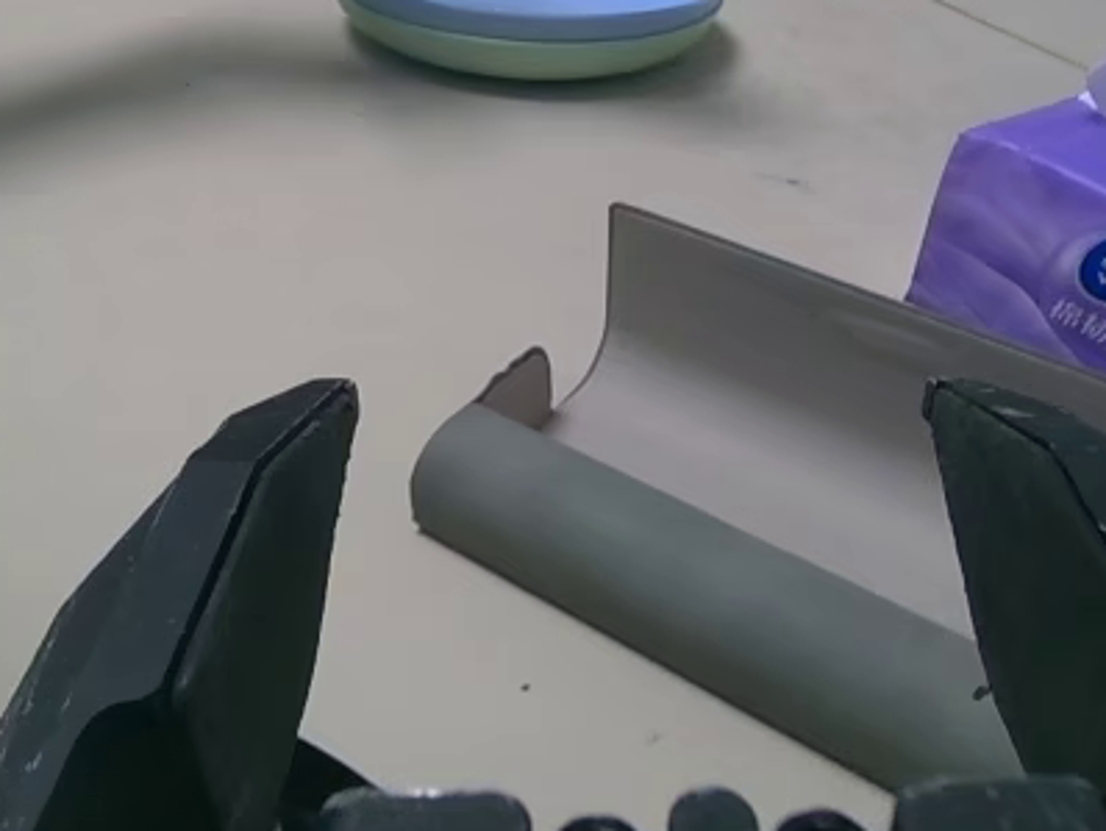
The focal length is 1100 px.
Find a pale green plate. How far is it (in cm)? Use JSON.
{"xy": [532, 62], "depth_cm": 46.2}
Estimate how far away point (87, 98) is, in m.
0.438
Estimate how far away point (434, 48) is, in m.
0.467
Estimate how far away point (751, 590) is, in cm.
21.1
